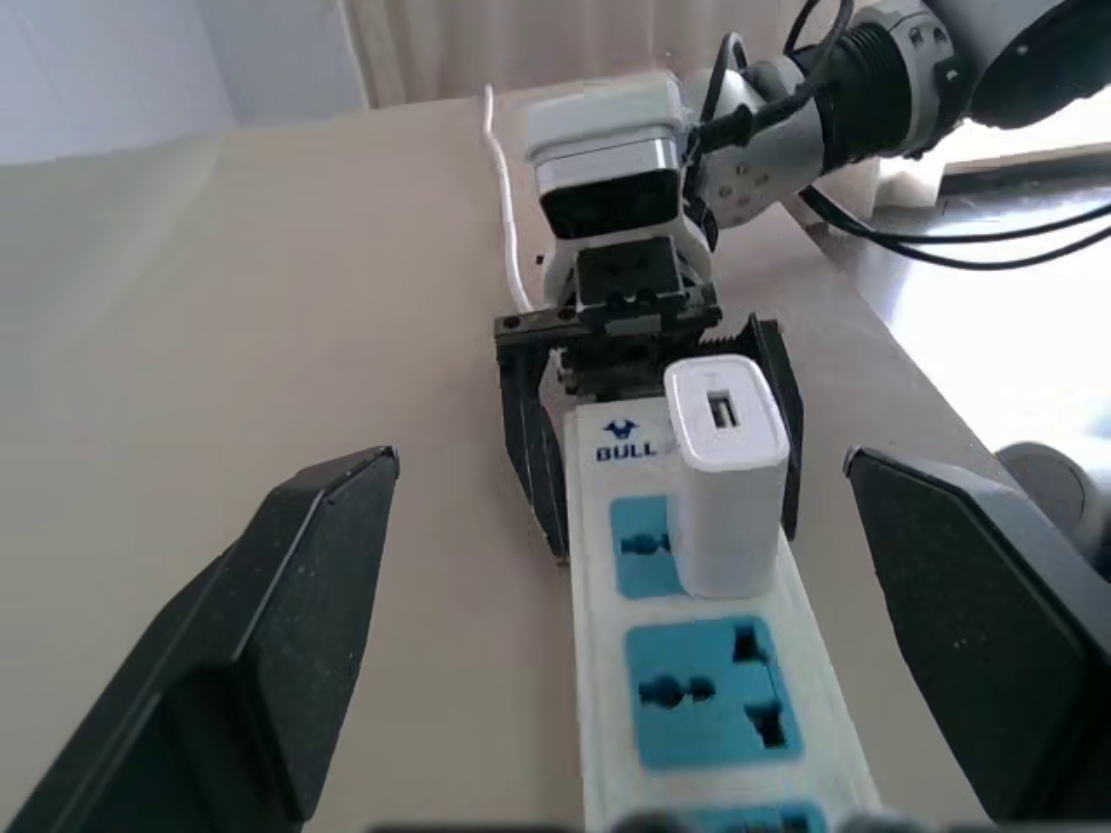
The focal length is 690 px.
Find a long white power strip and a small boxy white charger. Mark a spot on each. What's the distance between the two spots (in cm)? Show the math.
Long white power strip: pixel (716, 721), depth ≈ 14.5 cm
Small boxy white charger: pixel (731, 434), depth ≈ 14.7 cm
Difference in the image plane ≈ 6.1 cm
Depth difference = 14.7 - 14.5 = 0.2 cm
Straight-line distance = √(difference in the image plane² + depth difference²) = √(6.1² + 0.2²) = 6.1 cm
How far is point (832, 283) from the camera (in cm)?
33.1
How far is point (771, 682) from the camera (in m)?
0.149
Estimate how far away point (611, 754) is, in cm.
14.3
